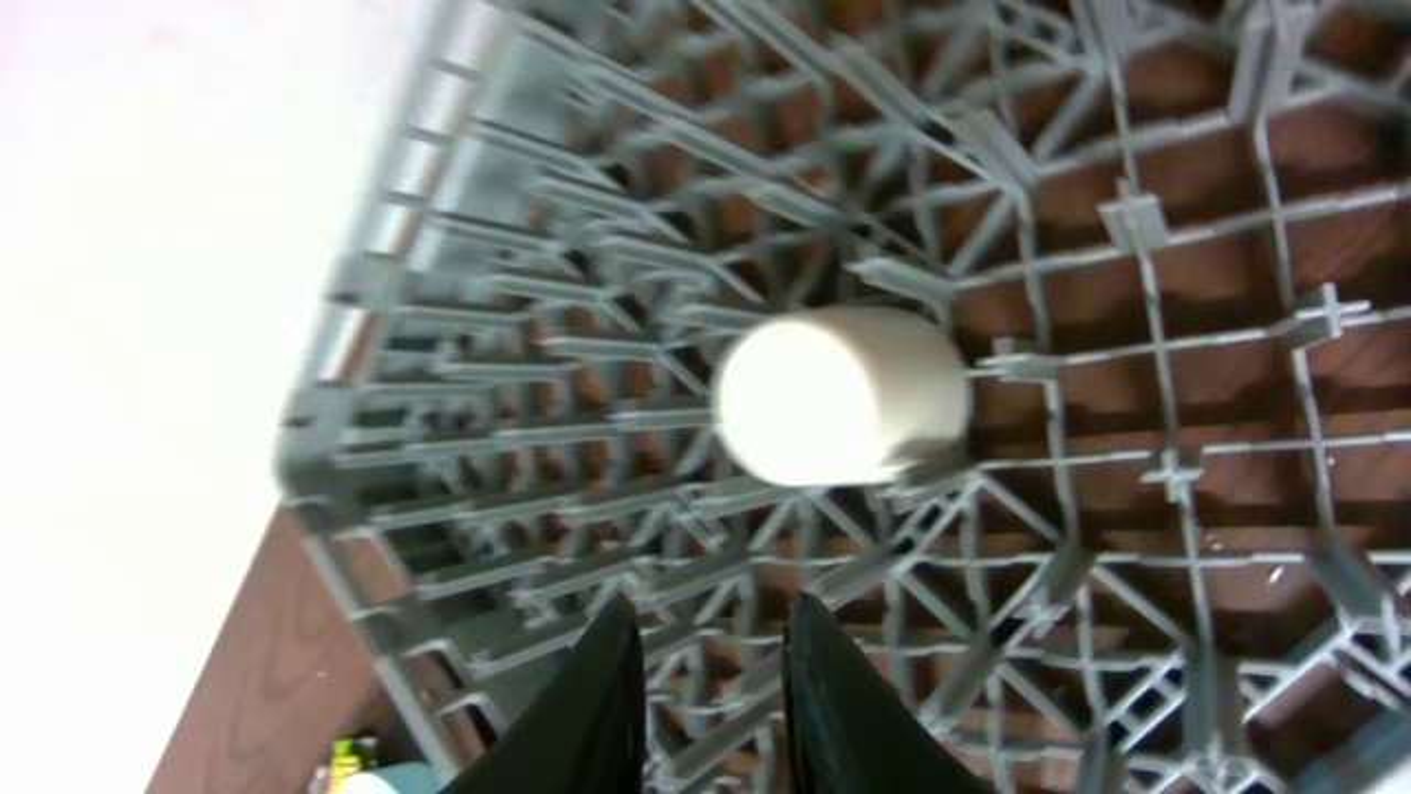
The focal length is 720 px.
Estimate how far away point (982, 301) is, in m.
0.291
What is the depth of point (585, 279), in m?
0.412
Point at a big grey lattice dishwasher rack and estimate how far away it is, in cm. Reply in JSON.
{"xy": [545, 294], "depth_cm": 43.0}
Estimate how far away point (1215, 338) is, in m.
0.242
